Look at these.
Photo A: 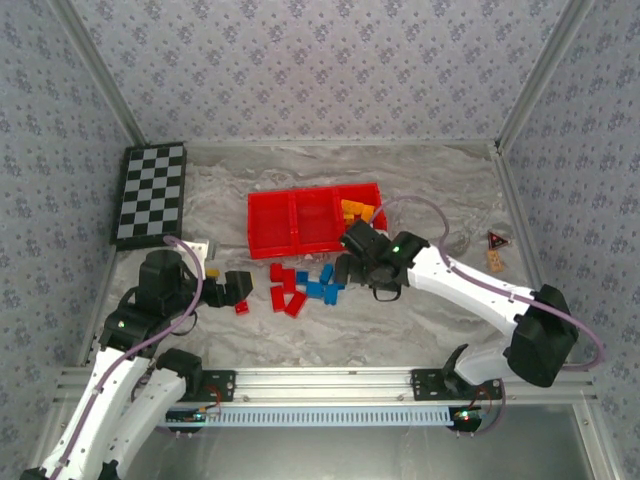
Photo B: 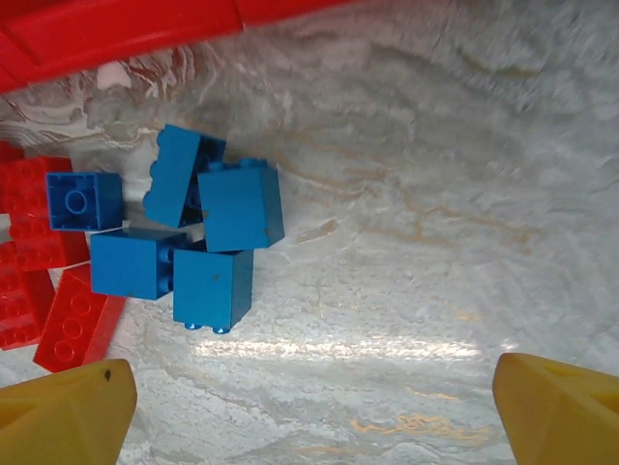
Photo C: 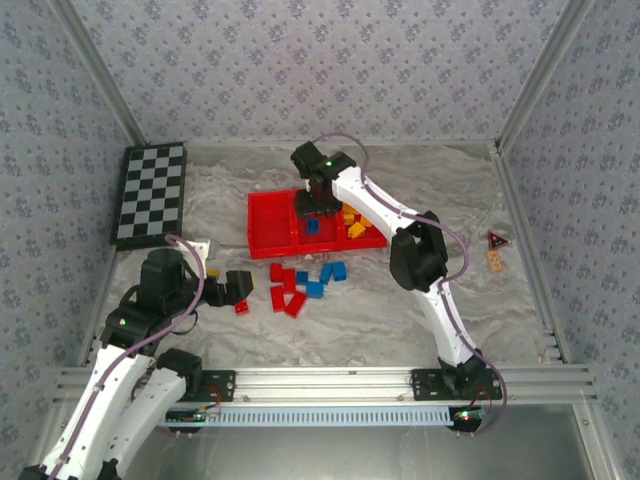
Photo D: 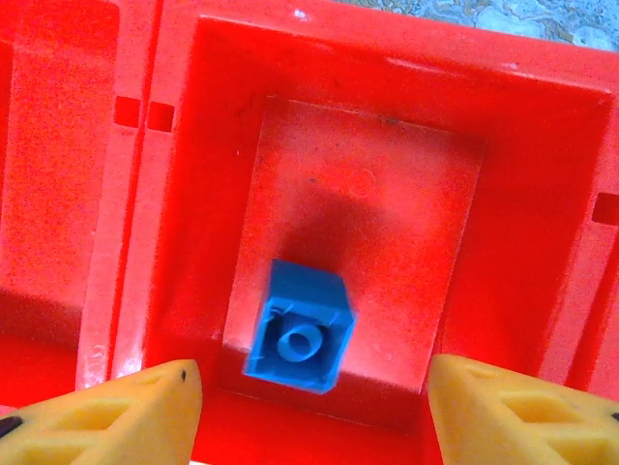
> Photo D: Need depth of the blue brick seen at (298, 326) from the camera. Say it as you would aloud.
Five inches.
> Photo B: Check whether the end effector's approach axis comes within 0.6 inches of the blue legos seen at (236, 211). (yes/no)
No.
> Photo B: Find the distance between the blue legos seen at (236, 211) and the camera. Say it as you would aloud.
Seven inches.
